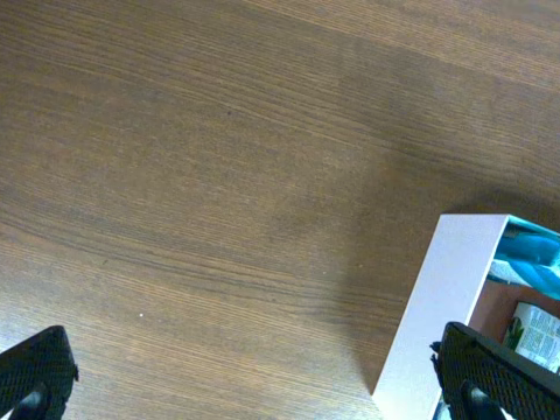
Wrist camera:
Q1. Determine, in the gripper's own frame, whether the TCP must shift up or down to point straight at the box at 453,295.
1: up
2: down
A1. 2

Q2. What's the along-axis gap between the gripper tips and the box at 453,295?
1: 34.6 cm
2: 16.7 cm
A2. 2

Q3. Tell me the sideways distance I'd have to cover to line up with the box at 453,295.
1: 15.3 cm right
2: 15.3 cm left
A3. 1

